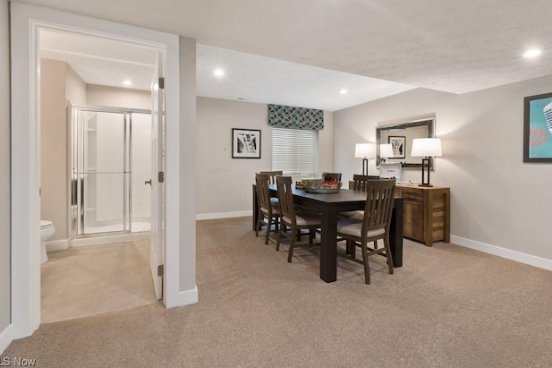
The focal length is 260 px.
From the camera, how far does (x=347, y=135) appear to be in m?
5.76

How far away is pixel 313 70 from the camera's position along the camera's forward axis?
3.44m

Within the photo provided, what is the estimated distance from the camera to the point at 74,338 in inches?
64.0

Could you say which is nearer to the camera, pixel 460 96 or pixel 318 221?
pixel 318 221

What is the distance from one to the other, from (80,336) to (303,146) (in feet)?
16.8

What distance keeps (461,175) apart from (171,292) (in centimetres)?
389

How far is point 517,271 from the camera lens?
282cm

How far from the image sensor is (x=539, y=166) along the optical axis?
297 centimetres

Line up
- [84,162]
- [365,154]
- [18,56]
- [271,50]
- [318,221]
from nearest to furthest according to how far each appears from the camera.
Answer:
[18,56], [271,50], [318,221], [84,162], [365,154]

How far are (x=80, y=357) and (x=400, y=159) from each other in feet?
15.3

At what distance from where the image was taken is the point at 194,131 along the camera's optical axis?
2.03 metres

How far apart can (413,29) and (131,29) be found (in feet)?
6.64

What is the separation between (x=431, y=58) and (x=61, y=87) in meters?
4.10

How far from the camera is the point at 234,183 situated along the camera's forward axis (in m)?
5.37

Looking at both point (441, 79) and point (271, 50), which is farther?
point (441, 79)

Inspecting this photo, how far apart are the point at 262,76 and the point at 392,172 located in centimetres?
277

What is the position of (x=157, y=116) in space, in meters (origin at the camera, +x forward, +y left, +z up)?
(2.06, 0.94, 0.53)

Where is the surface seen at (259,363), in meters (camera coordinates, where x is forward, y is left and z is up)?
(1.46, 0.10, -0.99)

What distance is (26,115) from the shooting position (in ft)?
5.20

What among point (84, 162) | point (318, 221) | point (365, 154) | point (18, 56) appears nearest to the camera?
point (18, 56)

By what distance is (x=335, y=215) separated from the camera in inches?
97.7

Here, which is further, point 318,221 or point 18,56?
point 318,221

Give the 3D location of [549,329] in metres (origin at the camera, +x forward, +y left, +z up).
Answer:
(1.82, -1.86, -0.99)
